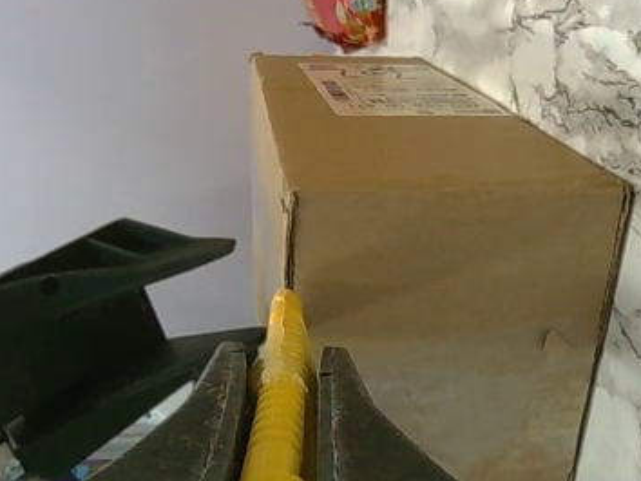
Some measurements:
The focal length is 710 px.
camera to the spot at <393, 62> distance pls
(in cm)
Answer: approximately 42.0 centimeters
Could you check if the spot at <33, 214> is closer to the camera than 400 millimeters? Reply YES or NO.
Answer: NO
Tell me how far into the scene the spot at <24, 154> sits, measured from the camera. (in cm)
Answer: approximately 83.2 centimeters
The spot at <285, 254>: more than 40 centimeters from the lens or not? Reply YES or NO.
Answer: NO
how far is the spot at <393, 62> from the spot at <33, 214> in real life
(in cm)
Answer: approximately 59.2 centimeters
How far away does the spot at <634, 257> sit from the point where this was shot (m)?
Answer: approximately 0.214 meters
